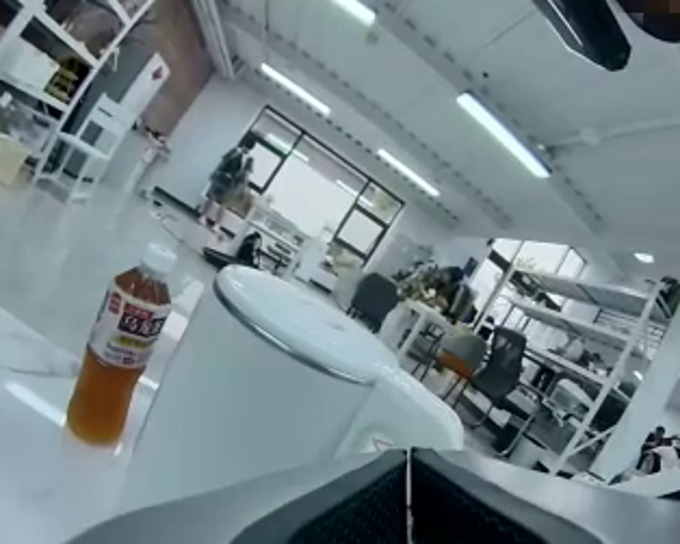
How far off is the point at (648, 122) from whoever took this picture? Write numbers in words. one hundred seventy-two centimetres
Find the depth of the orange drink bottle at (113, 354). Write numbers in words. twenty-seven centimetres
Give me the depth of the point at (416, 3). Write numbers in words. two hundred thirty-six centimetres
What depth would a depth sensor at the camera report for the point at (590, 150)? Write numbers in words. two hundred fifty-three centimetres
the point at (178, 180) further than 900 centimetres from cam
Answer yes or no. no
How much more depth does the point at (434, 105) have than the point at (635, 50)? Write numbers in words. two hundred thirty centimetres
